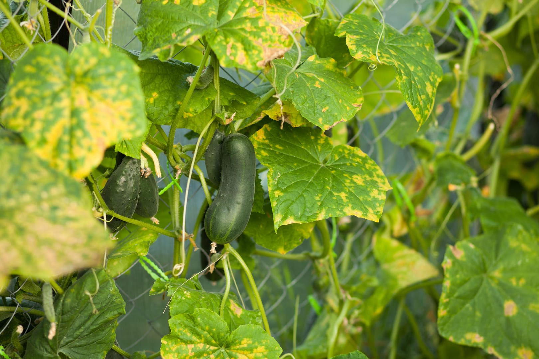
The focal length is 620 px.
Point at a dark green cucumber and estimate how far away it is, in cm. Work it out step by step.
Location: (232, 190)
Edge pixels: (222, 243), (243, 134)
Apparent size = sqrt((243 - 222)^2 + (243 - 134)^2) = 111 px
Real size: about 10.2 cm
Distance = focal length * real size / apparent size = 620 * 10.2 / 111 = 57.0 cm
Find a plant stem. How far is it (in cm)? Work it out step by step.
Location: (182, 106)
Edge pixels: (169, 161), (206, 48)
Apparent size = sqrt((206 - 169)^2 + (161 - 48)^2) = 119 px
Real size: about 10.8 cm
Distance = focal length * real size / apparent size = 620 * 10.8 / 119 = 56.3 cm
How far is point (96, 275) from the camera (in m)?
0.555
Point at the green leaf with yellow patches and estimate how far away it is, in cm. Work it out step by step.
Location: (317, 176)
Edge pixels: (255, 151), (383, 204)
Apparent size = sqrt((383 - 255)^2 + (204 - 151)^2) = 139 px
Real size: about 13.8 cm
Distance = focal length * real size / apparent size = 620 * 13.8 / 139 = 61.6 cm
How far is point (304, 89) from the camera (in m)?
0.595
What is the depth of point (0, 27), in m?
0.558
